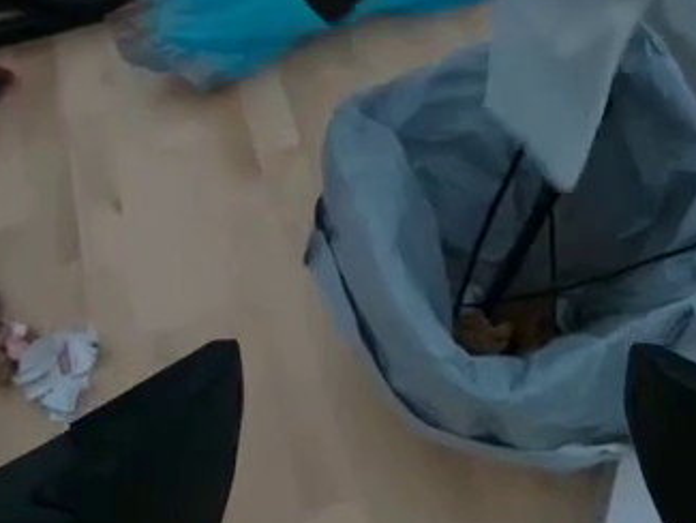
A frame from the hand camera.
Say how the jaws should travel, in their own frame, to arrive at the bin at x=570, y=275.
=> Right 14.3 cm, down 13.8 cm, forward 37.9 cm
